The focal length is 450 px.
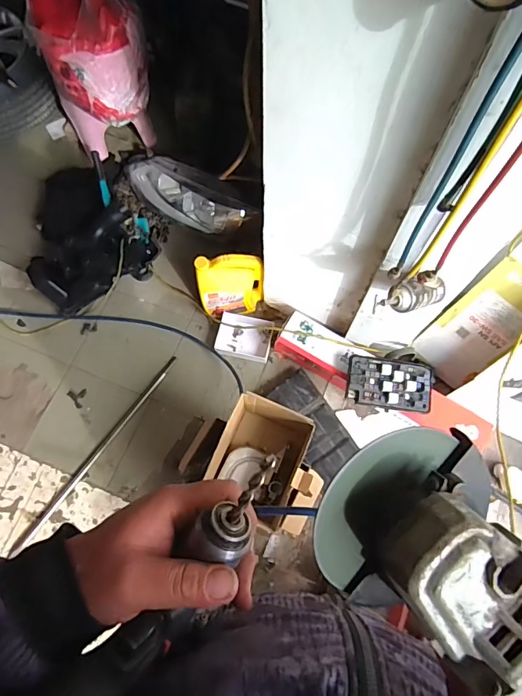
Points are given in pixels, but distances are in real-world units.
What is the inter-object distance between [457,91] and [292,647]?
0.68 meters

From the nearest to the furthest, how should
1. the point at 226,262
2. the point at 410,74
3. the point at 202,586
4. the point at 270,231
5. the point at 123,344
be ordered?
1. the point at 202,586
2. the point at 410,74
3. the point at 270,231
4. the point at 226,262
5. the point at 123,344

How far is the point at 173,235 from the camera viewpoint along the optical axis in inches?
64.28

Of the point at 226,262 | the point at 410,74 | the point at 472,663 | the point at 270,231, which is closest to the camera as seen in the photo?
the point at 472,663

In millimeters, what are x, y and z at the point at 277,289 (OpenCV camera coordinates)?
(53, -182, 1399)

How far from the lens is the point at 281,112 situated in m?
0.78

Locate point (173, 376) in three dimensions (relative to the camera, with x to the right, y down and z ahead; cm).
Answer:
(-28.9, 9.5, 148.2)

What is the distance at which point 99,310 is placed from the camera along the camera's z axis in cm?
158.3

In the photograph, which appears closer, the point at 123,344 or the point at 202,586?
the point at 202,586

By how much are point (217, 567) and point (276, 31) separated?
0.70 metres

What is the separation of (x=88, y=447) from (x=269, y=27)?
122.4 centimetres

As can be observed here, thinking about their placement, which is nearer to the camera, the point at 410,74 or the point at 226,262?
the point at 410,74

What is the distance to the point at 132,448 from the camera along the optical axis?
1.43 m

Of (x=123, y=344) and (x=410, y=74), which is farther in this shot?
(x=123, y=344)

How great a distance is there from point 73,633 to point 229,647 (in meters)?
0.10

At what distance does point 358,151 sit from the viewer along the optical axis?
2.559ft

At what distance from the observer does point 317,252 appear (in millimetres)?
1121

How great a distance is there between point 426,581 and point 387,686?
0.14 m

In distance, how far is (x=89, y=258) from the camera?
146.1 centimetres

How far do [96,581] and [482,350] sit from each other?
50.09 inches

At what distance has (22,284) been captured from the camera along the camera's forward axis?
1591 mm

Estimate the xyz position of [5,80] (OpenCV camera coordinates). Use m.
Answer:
(-0.920, -0.962, 1.612)

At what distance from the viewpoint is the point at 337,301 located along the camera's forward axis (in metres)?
1.31
